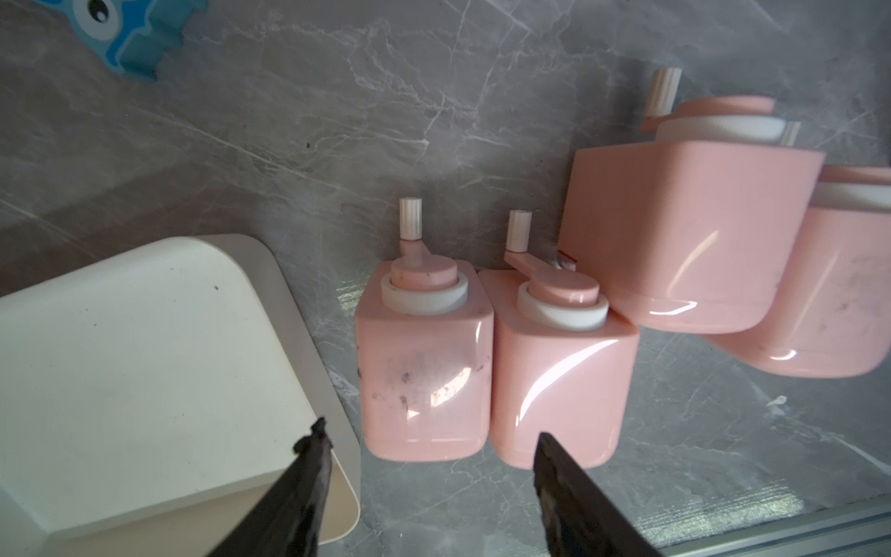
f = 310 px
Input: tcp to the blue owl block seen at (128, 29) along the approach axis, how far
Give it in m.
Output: roughly 0.099m
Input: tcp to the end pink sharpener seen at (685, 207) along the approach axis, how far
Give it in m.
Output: roughly 0.038m
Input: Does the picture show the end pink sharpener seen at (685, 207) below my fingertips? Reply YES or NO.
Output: NO
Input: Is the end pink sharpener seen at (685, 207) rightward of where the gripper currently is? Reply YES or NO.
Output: YES
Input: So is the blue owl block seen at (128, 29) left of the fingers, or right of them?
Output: left
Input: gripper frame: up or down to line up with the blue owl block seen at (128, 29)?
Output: up
